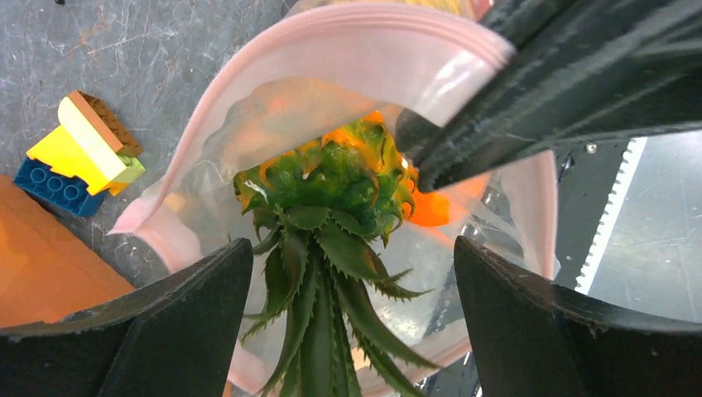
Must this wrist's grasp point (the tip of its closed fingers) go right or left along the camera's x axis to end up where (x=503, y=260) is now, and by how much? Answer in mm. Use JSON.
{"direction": "right", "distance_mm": 48}

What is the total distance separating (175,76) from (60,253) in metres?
0.179

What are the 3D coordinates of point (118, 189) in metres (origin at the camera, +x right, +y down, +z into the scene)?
(-0.220, -0.009, 0.328)

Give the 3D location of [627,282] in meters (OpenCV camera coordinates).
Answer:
(0.267, 0.082, 0.348)

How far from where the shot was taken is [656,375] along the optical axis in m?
0.052

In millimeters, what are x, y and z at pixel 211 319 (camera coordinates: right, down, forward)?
(-43, 36, 106)

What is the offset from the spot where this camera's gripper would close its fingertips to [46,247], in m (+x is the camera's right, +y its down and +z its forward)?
(-0.227, 0.017, 0.113)

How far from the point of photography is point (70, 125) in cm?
30.0

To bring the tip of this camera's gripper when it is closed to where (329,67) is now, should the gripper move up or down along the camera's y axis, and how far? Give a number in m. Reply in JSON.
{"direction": "up", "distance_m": 0.042}

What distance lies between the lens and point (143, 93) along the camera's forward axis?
0.334 metres

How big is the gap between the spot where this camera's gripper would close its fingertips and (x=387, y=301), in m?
0.208

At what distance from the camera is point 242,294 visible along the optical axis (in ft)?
0.442

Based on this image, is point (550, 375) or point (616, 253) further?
point (616, 253)

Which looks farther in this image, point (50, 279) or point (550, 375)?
point (50, 279)

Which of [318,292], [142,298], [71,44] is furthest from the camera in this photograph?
[71,44]

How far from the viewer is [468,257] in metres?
0.127

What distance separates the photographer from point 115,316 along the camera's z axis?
7.1cm

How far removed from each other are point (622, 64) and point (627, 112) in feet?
0.089

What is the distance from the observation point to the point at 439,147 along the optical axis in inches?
2.31

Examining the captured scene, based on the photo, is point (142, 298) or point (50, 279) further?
point (50, 279)

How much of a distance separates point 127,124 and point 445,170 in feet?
1.187

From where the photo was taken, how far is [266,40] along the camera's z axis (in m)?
0.067

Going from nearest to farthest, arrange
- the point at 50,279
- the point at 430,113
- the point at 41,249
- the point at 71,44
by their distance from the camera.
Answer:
the point at 430,113 < the point at 50,279 < the point at 41,249 < the point at 71,44

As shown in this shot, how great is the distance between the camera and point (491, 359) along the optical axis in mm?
108

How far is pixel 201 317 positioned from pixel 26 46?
0.393 meters

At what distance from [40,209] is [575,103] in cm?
38.8

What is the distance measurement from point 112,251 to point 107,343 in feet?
1.079
